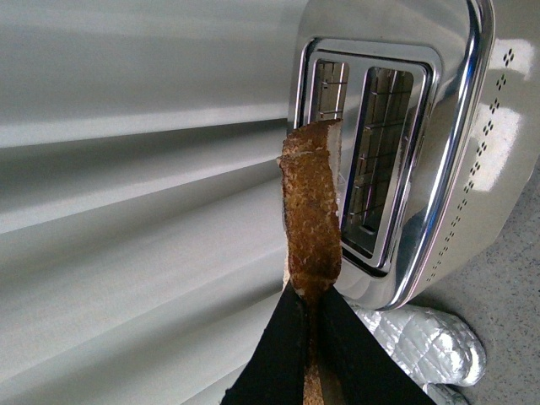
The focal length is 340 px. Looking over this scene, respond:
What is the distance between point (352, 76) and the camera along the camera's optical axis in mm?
233

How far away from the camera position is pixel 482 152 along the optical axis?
211 millimetres

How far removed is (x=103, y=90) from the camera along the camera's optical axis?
11.01 inches

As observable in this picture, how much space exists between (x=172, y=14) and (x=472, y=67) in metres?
0.252

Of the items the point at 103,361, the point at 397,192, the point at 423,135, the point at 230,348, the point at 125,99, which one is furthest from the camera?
the point at 230,348

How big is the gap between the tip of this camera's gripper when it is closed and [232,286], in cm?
39.3

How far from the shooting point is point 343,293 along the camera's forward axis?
29.8 centimetres

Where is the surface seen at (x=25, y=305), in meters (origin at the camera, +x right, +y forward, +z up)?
(-0.209, 0.285, -0.085)

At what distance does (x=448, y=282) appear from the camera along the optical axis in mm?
414

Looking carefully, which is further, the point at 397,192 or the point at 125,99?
the point at 125,99

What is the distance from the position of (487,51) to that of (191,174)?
253 mm

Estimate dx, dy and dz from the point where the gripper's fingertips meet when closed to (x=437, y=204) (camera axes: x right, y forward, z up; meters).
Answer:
(0.097, 0.109, 0.024)

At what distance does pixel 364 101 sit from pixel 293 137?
0.152 m

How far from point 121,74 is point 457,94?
0.852 ft

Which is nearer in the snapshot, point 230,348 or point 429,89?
point 429,89

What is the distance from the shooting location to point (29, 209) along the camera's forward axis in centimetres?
26.3

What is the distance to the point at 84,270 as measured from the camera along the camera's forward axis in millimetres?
308

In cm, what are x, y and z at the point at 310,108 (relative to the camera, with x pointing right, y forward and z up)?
(3.3, 27.4, 8.0)

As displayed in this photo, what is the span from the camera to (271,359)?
0.215ft

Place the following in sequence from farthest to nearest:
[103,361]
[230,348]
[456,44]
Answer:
[230,348], [103,361], [456,44]

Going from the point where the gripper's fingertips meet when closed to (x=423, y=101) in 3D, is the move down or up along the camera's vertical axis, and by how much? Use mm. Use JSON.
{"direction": "up", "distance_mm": 84}

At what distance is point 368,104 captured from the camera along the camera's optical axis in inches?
9.03

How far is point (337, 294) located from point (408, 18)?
0.586ft

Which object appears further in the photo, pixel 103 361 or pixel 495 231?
pixel 103 361

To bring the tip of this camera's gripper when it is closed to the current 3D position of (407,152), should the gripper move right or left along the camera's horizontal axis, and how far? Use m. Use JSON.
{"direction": "right", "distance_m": 0.078}

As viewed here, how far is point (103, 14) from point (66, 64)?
0.167 ft

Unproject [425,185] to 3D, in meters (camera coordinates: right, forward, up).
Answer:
(0.096, 0.207, 0.013)
